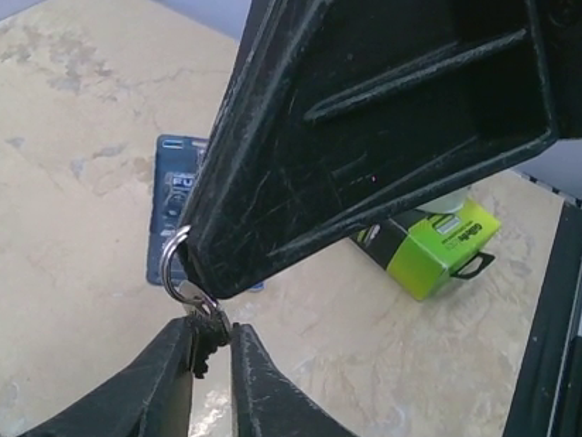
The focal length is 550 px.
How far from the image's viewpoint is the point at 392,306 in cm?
50.7

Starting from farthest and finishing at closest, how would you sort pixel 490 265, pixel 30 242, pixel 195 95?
pixel 195 95 > pixel 490 265 > pixel 30 242

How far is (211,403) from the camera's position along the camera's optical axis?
0.402m

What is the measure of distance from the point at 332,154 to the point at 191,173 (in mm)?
460

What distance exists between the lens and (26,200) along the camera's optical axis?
490 mm

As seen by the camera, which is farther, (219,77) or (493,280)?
(219,77)

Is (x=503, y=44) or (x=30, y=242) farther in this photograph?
(x=30, y=242)

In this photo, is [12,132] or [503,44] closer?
[503,44]

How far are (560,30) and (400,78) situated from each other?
1.29 inches

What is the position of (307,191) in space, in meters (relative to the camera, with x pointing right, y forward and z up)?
(0.003, 0.105, 0.005)

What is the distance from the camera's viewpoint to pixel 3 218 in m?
0.470

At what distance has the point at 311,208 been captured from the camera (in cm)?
10.6

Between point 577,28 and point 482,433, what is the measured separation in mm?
401

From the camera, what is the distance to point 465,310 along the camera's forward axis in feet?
1.723

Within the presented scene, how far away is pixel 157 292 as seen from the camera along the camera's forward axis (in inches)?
18.00

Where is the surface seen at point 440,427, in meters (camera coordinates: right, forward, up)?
(0.117, 0.435, -0.165)

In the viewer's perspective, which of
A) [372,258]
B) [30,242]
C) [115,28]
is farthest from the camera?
[115,28]

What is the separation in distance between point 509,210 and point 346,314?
0.267 metres

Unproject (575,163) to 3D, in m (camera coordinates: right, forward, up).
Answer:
(0.350, 0.715, 0.067)

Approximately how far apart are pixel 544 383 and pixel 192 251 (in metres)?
0.478

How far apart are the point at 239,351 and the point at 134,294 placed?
1.160 ft

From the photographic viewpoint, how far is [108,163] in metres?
0.546

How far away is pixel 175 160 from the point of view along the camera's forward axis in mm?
563
